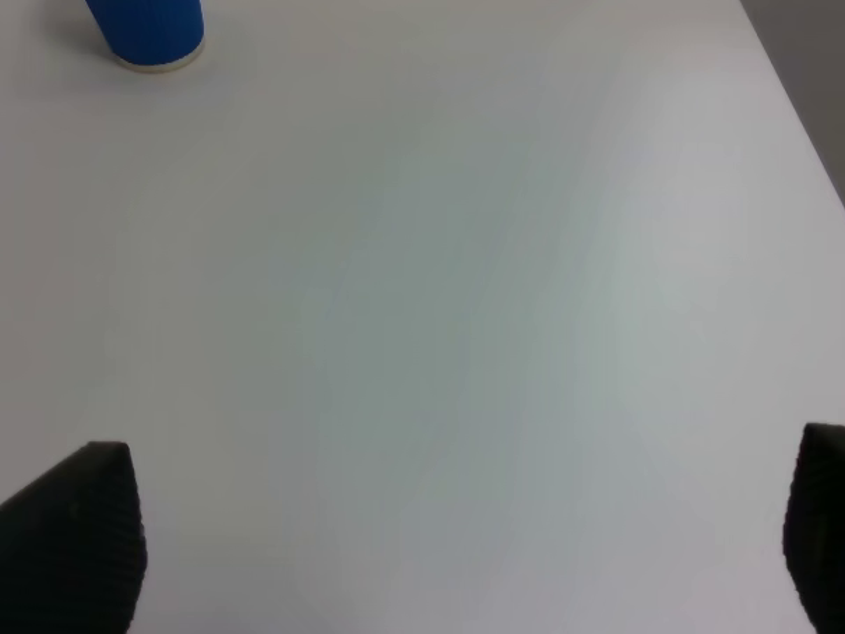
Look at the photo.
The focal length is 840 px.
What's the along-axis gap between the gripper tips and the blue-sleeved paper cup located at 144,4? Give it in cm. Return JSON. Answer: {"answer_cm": 39.2}
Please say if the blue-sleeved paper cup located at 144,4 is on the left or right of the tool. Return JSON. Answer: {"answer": "left"}
